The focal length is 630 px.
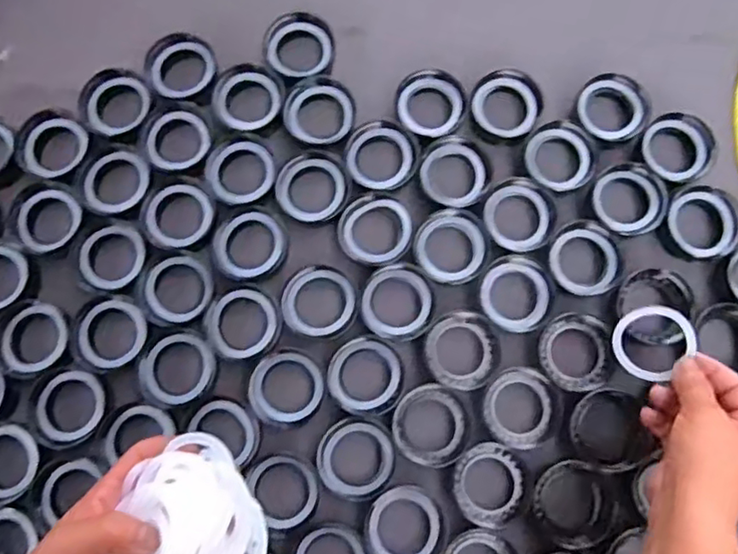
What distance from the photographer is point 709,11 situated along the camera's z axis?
2.614ft

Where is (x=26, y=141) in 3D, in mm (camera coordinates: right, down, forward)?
(-334, -132, 611)

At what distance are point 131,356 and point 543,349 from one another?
372 mm

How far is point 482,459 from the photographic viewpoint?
56.1cm

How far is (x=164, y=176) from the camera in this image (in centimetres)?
59.6

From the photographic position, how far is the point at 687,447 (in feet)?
1.384

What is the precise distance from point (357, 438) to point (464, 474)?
99 mm

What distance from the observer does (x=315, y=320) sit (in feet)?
1.869

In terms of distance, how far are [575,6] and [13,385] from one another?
0.812 m

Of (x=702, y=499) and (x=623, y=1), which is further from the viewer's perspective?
(x=623, y=1)

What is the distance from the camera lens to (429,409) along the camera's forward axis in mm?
572

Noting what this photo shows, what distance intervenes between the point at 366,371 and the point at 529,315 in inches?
6.14

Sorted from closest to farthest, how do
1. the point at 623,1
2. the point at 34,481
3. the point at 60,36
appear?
the point at 34,481, the point at 60,36, the point at 623,1

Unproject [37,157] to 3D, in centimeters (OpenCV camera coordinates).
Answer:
(-33.1, -12.0, 62.5)

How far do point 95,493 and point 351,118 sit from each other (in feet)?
1.282

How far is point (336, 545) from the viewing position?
21.23 inches

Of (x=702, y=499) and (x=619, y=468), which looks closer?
(x=702, y=499)

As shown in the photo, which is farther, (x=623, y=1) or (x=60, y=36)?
(x=623, y=1)

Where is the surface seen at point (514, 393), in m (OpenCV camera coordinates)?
(0.132, 0.105, 0.568)

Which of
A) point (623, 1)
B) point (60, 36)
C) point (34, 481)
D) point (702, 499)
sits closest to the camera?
point (702, 499)

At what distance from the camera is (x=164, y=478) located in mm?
365

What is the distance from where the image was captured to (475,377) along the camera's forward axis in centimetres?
56.1

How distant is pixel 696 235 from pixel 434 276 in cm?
26.7
